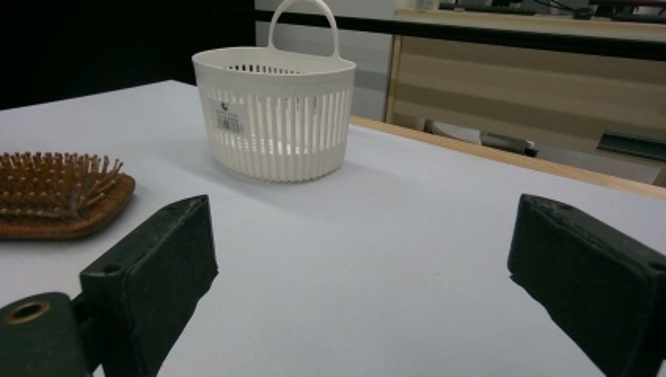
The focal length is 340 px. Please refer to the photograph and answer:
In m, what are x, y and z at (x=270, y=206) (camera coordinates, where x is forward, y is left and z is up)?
(0.283, 0.050, -0.015)

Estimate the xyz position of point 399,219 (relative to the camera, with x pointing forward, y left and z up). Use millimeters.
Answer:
(275, -54, -25)

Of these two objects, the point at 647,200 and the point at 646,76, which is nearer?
the point at 647,200

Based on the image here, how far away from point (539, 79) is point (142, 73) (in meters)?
1.540

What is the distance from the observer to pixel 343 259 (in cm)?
23.0

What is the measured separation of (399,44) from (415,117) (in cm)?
30.9

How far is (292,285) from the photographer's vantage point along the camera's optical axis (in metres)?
0.207

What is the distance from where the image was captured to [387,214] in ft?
0.920

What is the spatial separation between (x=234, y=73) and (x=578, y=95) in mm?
1294

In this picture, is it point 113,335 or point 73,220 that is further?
point 73,220

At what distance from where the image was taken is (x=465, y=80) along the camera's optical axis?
132.6 cm

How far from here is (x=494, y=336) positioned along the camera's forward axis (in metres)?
0.180

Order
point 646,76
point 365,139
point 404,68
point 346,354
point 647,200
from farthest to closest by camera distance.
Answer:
point 404,68
point 646,76
point 365,139
point 647,200
point 346,354

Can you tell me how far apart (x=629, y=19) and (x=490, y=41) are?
595 mm

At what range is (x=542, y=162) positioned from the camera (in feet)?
1.443

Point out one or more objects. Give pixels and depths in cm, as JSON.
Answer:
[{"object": "white slotted plastic basket", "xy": [272, 118], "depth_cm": 28.4}]

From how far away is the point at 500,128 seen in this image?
4.382 feet

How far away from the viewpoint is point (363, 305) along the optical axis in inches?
7.69
